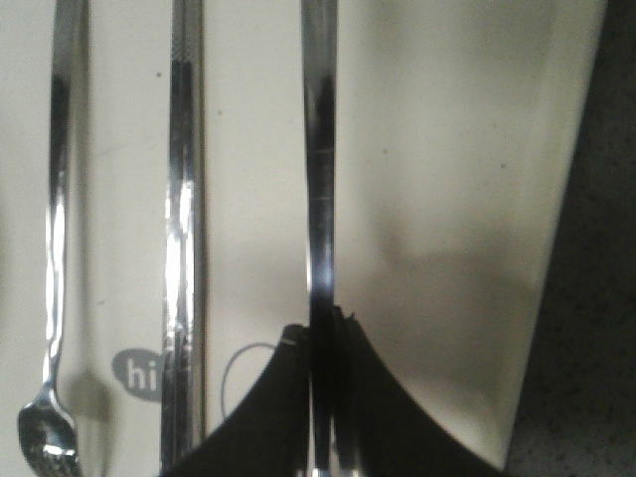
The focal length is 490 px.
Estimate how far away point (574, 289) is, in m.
0.135
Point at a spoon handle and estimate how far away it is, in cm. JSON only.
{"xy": [320, 179], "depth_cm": 11.5}
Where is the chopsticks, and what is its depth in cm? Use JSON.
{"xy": [184, 220], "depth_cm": 16.1}
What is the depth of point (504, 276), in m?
0.137
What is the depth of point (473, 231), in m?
0.138
